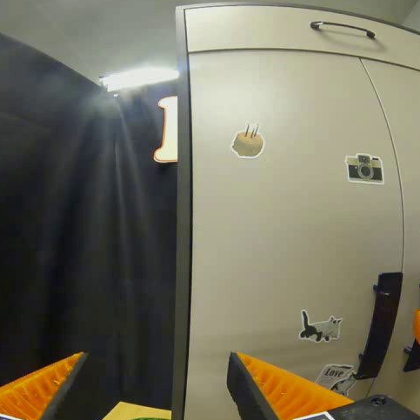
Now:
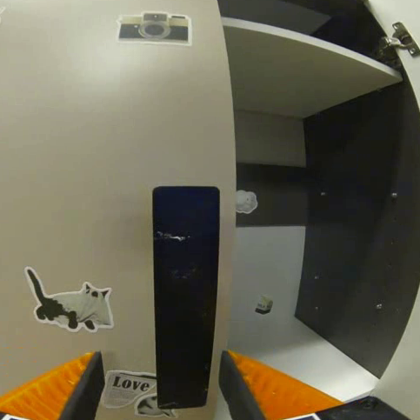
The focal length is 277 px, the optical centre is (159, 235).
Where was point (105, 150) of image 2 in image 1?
[348, 247]
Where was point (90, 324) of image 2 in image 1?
[327, 338]
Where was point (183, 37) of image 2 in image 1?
[379, 177]
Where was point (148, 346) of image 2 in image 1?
[350, 349]
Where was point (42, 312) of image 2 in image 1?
[303, 333]
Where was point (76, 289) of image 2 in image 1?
[325, 318]
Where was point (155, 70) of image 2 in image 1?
[368, 201]
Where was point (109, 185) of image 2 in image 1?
[349, 265]
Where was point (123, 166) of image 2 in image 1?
[355, 256]
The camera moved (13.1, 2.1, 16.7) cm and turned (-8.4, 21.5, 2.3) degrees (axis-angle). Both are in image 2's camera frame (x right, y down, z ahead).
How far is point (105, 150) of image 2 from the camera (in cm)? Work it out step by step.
Same point in image 1: (348, 247)
Lens distortion: too large to triangulate
Depth by eye ≈ 14.9 cm
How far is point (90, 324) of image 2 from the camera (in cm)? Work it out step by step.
Same point in image 1: (327, 338)
Lens distortion: too large to triangulate
Depth by eye ≈ 16.7 cm
